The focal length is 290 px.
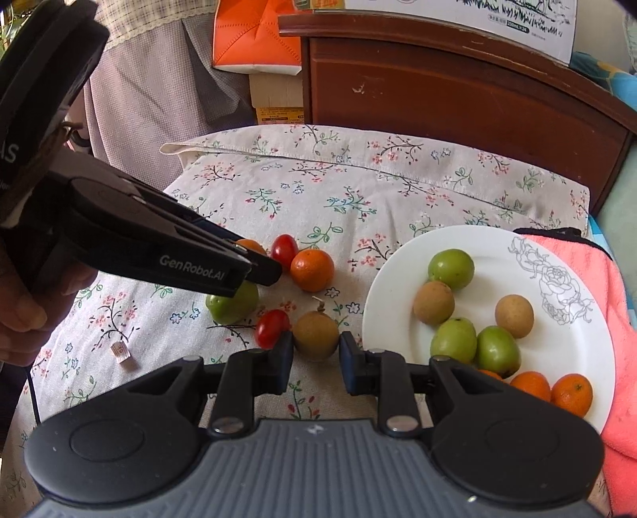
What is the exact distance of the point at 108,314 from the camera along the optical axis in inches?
7.68

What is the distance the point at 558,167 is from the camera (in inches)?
10.47

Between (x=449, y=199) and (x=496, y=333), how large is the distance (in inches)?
6.95

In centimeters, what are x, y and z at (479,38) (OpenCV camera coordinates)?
(16.6, -23.1, 19.6)

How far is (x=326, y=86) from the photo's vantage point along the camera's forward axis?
313 millimetres

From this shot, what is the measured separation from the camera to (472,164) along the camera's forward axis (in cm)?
28.1

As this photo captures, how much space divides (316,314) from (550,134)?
35.2 cm

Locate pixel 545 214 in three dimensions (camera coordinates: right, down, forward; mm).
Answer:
(276, -64, 270)

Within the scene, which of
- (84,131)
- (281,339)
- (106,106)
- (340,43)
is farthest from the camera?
(84,131)

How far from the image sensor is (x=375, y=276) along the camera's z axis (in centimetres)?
21.3

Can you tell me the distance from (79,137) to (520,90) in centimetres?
82.2

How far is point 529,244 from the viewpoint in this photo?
20.6 cm

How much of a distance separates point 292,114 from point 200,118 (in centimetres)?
16.8

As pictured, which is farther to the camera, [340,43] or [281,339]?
[340,43]

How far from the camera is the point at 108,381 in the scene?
0.158m

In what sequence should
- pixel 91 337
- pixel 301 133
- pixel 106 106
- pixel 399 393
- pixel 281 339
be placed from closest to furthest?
pixel 399 393
pixel 281 339
pixel 91 337
pixel 301 133
pixel 106 106

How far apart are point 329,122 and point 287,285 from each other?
0.804 feet

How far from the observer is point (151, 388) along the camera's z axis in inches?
2.70

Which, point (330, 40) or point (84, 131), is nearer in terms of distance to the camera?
point (330, 40)

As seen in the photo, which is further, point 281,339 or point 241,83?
point 241,83

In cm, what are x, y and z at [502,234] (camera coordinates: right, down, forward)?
(16.1, -2.9, 21.6)

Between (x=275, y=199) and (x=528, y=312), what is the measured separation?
23.3 cm

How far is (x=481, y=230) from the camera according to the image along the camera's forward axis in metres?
0.221
